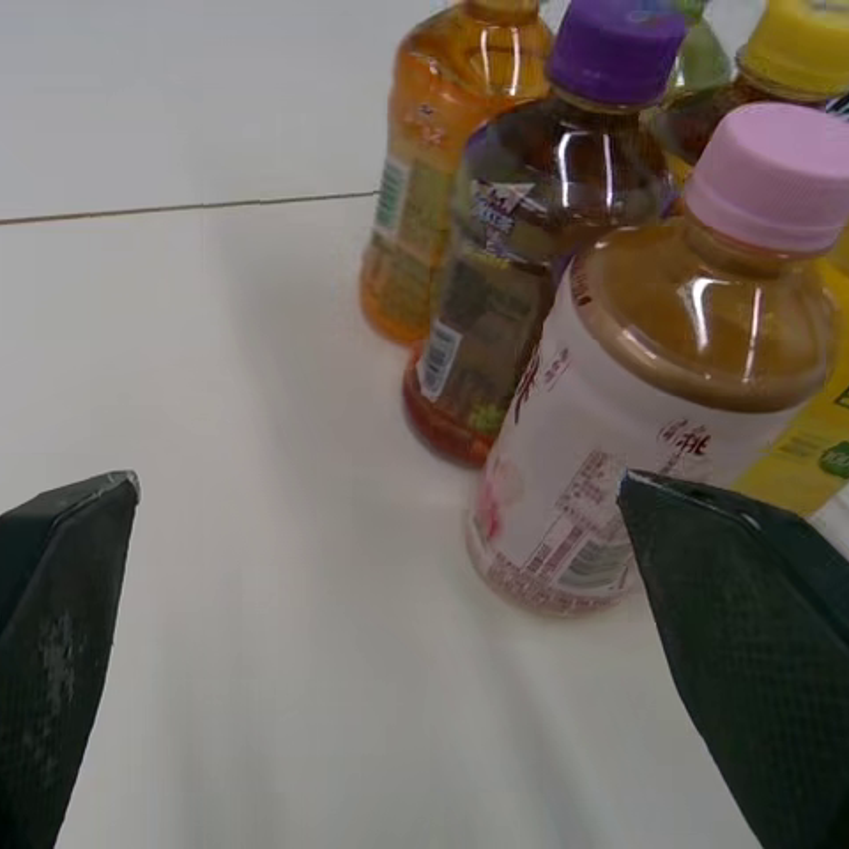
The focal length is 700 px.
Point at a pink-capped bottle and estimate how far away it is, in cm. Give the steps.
Location: (653, 388)
Endpoints: (576, 258), (769, 450)
Size in the image = √((769 − 576)² + (450 − 258)²) = 272 px
True size ≈ 6.2 cm
Depth = focal length × true size ÷ size in the image = 700 × 6.2 ÷ 272 = 16.0 cm
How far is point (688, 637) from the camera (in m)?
0.084
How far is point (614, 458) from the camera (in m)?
0.164
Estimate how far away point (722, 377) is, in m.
0.142
